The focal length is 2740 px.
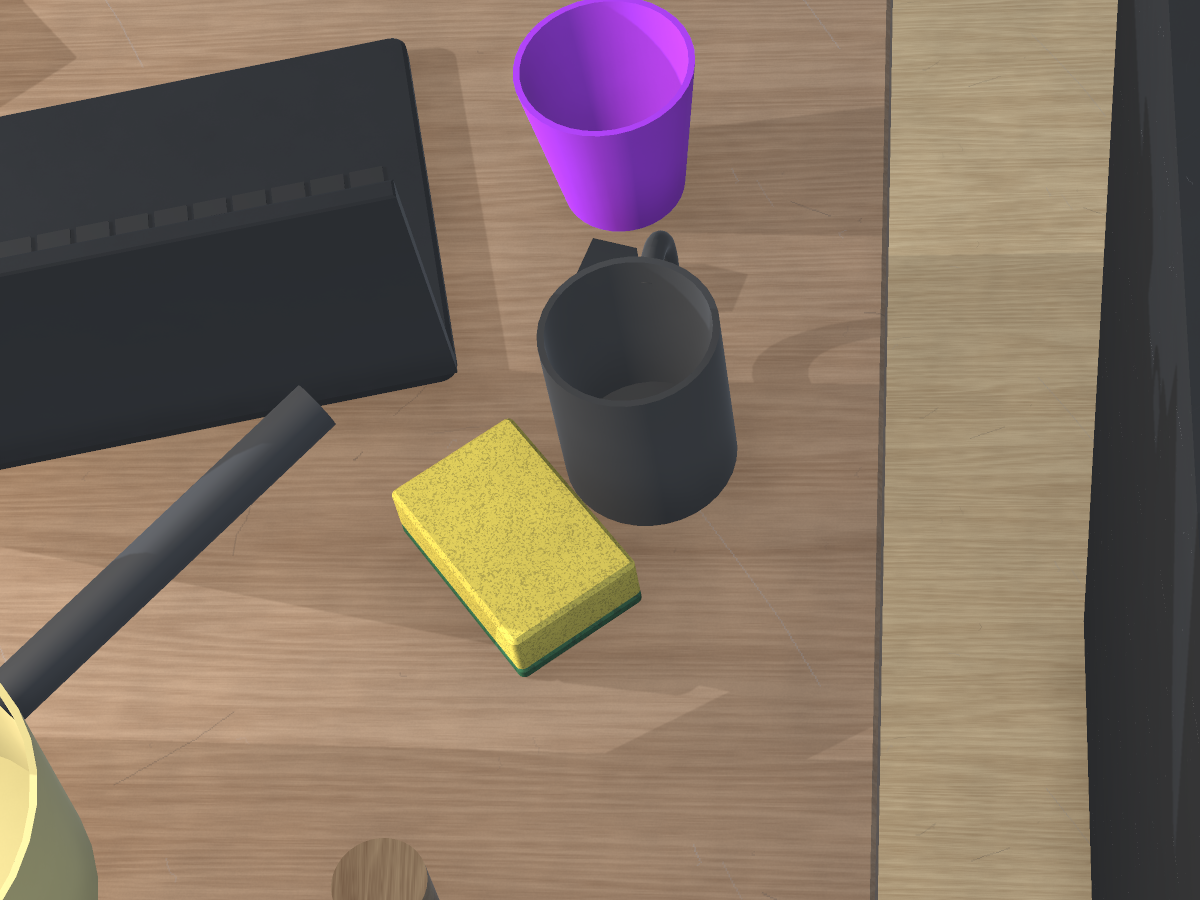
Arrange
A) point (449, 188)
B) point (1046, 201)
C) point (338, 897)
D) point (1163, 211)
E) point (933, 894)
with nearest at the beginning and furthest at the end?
1. point (338, 897)
2. point (1163, 211)
3. point (449, 188)
4. point (933, 894)
5. point (1046, 201)

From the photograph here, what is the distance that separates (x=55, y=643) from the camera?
1.076 m

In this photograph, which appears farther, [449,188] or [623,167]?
[449,188]

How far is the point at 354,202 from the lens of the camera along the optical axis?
1063mm

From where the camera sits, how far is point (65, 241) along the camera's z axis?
130.1cm

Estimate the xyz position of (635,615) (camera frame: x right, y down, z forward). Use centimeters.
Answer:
(1.5, 7.1, 116.6)

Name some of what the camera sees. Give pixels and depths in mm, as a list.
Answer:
- sponge [517,547]: 1156 mm

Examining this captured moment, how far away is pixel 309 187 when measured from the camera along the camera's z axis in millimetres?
1303

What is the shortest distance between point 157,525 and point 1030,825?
111.8cm

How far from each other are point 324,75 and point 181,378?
22.1 cm

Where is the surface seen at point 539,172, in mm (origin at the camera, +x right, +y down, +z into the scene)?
(-29, -132, 1306)

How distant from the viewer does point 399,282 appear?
1.136m

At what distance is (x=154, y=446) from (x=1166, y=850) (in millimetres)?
485

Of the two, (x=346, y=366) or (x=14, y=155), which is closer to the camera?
(x=346, y=366)

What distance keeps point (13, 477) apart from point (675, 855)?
362 mm

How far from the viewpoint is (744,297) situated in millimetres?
1251

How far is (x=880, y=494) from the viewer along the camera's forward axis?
118.6 centimetres

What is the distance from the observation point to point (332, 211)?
1064mm
